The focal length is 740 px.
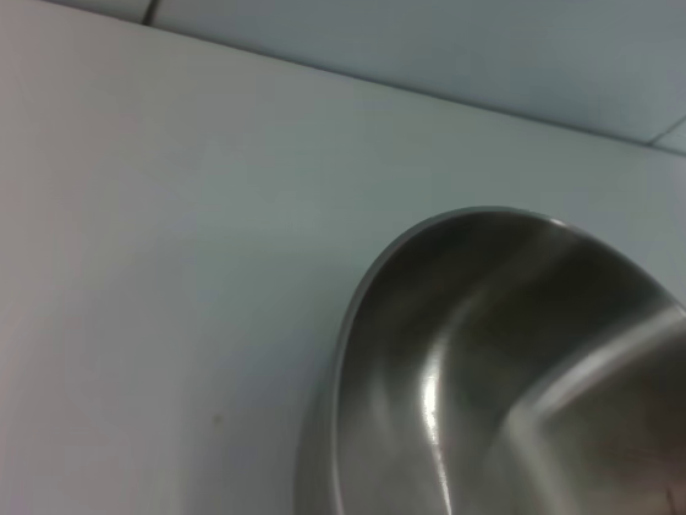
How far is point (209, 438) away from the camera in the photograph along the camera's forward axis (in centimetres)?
28.5

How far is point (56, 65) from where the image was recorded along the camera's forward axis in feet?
1.10

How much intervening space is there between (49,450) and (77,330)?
4.6cm

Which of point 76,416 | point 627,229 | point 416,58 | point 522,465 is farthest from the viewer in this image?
point 627,229

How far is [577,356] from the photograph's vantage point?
343mm

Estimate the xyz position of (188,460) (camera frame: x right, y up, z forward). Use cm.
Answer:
(-5.7, -7.6, 27.7)

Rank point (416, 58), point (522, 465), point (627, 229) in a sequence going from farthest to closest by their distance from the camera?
point (627, 229) > point (416, 58) > point (522, 465)

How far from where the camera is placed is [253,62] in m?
0.40

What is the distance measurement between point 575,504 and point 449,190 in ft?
0.61

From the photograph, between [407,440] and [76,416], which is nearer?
[76,416]

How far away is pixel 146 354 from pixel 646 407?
0.22 meters

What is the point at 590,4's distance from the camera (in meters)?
0.43

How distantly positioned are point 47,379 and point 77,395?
0.039 ft

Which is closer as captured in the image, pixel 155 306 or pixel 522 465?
pixel 155 306

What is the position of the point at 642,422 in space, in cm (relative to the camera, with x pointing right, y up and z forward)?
(13.5, -7.4, 33.6)

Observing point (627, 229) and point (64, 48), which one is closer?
point (64, 48)

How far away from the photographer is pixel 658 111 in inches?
21.54

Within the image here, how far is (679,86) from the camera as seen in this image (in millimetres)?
522

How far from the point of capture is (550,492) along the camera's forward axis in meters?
0.34

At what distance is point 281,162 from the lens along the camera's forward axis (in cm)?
37.7

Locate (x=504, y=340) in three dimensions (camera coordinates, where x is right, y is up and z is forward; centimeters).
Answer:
(7.4, -3.8, 34.3)

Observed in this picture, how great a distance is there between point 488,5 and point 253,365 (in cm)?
24.4

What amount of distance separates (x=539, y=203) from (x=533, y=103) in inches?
3.05
